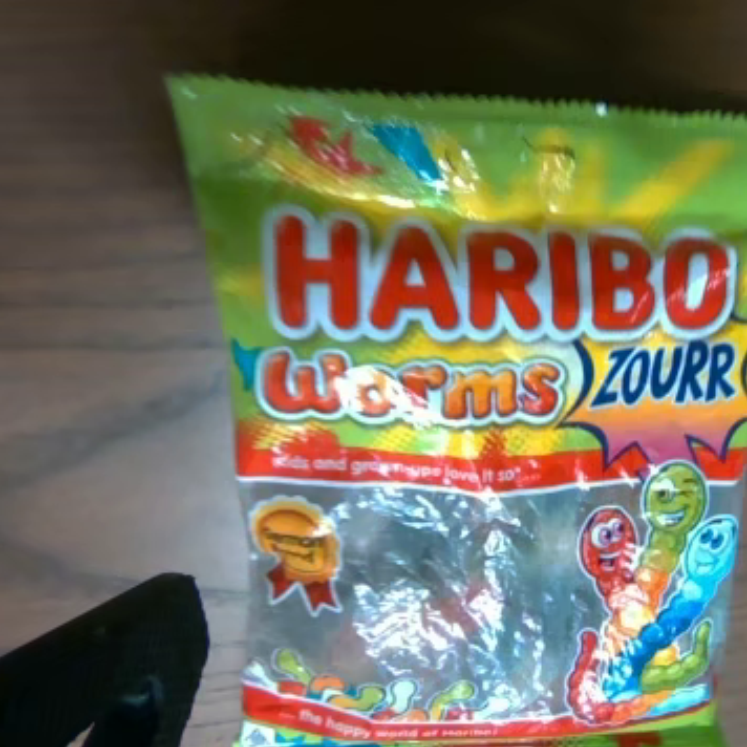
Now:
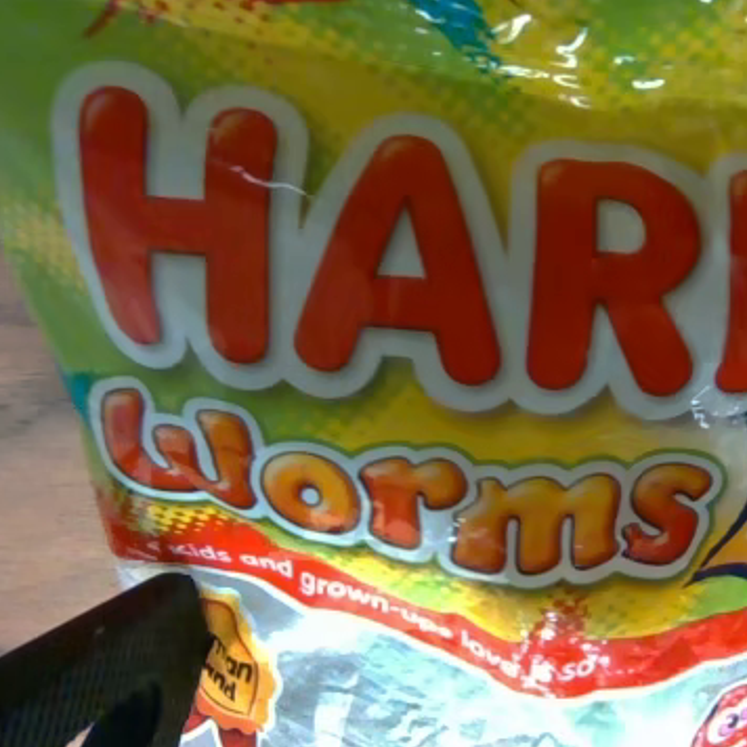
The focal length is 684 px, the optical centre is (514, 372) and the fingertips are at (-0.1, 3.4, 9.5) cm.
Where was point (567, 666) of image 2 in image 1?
[500, 472]
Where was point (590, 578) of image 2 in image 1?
[506, 421]
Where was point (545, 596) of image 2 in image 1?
[486, 430]
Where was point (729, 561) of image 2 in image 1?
[578, 420]
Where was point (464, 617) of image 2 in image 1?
[447, 455]
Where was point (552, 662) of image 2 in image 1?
[492, 469]
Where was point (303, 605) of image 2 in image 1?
[353, 482]
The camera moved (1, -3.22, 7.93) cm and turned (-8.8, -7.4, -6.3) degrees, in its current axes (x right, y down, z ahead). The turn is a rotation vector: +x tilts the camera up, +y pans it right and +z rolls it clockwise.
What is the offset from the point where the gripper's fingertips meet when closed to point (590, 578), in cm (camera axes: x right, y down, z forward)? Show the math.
Same point in image 1: (506, 421)
Lens distortion: small
Corrected for the turn = (506, 421) rotated by (8.8, 7.4, 6.3) degrees = (595, 319)
Disparity in y = 319 - 578 = -259 px
Pixels from centre = 319 - 372 = -53 px
Depth = (focal length · move down - pixels from centre · move ahead) / disparity = (684 · (-3.22) - (-53) · 7.93) / (-259) = (-2202.48 - (-420.29)) / (-259) = -1782.19 / (-259) = 6.9 cm
Right of the camera = (x - centre x) · depth / focal length = (590 - 514) · 6.9 / 684 = 0.8 cm
Down from the camera = (y - centre y) · depth / focal length = (578 - 372) · 6.9 / 684 = 2.1 cm
From the fingertips = (right, down, depth) - fingertips = (0.8, 2.1, 6.9) - (-0.1, 3.4, 9.5) = (0.9, -1.3, -2.6) cm
If I closed now, would that point be between the fingertips? no
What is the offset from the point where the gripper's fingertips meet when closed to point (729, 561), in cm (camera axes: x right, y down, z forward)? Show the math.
Same point in image 1: (578, 420)
Lens distortion: small
Corrected for the turn = (578, 420) rotated by (8.8, 7.4, 6.3) degrees = (669, 327)
Disparity in y = 327 - 561 = -234 px
Pixels from centre = 327 - 372 = -45 px
Depth = (focal length · move down - pixels from centre · move ahead) / disparity = (684 · (-3.22) - (-45) · 7.93) / (-234) = (-2202.48 - (-356.85)) / (-234) = -1845.63 / (-234) = 7.9 cm
Right of the camera = (x - centre x) · depth / focal length = (729 - 514) · 7.9 / 684 = 2.5 cm
Down from the camera = (y - centre y) · depth / focal length = (561 - 372) · 7.9 / 684 = 2.2 cm
From the fingertips = (right, down, depth) - fingertips = (2.5, 2.2, 7.9) - (-0.1, 3.4, 9.5) = (2.6, -1.2, -1.6) cm
If I closed now, would that point be between the fingertips? no
